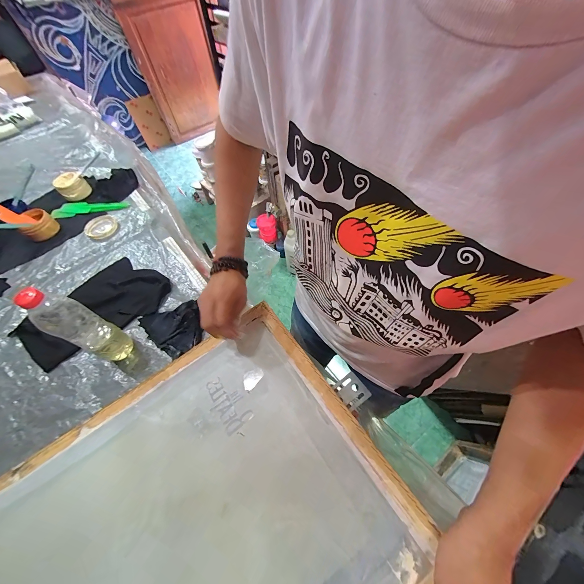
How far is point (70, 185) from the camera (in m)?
0.85
